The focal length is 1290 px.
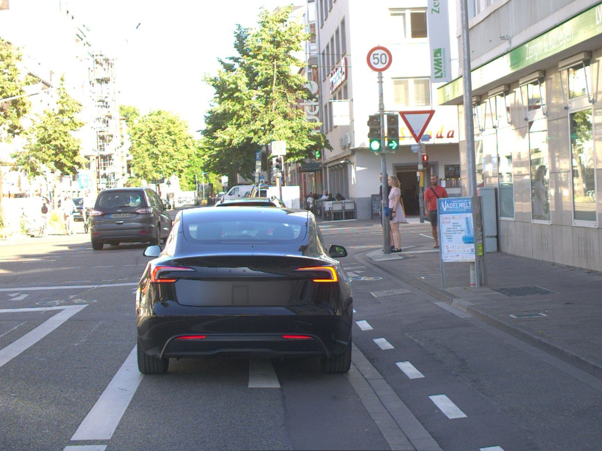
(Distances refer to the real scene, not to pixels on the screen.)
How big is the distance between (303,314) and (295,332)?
6.1 inches

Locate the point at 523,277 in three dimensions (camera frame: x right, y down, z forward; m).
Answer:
(3.46, 0.80, 20.07)

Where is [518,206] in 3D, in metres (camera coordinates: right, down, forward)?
(4.38, -0.37, 25.90)

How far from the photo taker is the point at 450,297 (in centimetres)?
1728

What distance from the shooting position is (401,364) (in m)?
11.8

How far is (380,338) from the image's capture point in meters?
14.2

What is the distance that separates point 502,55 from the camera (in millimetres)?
25954

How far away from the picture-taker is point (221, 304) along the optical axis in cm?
1012

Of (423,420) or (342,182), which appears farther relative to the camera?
(342,182)

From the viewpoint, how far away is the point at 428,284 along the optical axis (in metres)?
19.9

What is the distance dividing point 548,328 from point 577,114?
7.87 metres

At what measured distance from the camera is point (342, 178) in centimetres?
7415

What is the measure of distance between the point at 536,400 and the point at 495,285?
895cm

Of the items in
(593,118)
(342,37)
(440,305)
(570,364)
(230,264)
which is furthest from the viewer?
(342,37)

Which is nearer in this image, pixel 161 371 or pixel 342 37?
pixel 161 371

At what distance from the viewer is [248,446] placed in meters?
8.16

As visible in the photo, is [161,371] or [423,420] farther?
[161,371]

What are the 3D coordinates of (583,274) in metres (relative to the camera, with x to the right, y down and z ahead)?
(4.38, 0.75, 19.93)

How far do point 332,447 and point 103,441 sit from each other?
4.81ft

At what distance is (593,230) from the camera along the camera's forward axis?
64.5 ft

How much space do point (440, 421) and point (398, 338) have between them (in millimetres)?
5238

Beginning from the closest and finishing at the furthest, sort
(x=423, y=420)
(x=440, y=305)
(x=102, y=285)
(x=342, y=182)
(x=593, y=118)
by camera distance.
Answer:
(x=423, y=420) → (x=440, y=305) → (x=593, y=118) → (x=102, y=285) → (x=342, y=182)

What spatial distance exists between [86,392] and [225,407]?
144cm
